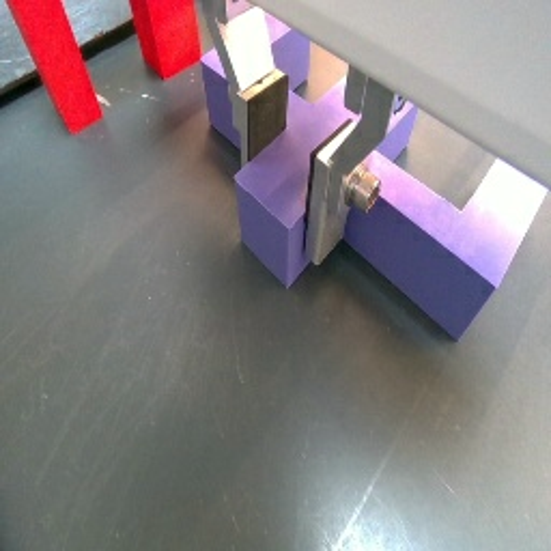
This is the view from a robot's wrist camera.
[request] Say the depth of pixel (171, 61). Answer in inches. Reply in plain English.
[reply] Pixel (171, 61) appears at a camera distance of 8.5 inches.
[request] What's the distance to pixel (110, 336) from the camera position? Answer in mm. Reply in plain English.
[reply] Pixel (110, 336) is at a depth of 138 millimetres.
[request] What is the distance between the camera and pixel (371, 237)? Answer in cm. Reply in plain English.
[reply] Pixel (371, 237) appears at a camera distance of 15.2 centimetres.
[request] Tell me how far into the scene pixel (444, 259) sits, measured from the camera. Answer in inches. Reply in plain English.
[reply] Measured from the camera, pixel (444, 259) is 5.3 inches away.
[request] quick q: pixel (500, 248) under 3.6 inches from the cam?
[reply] No
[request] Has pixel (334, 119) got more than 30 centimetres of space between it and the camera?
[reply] No
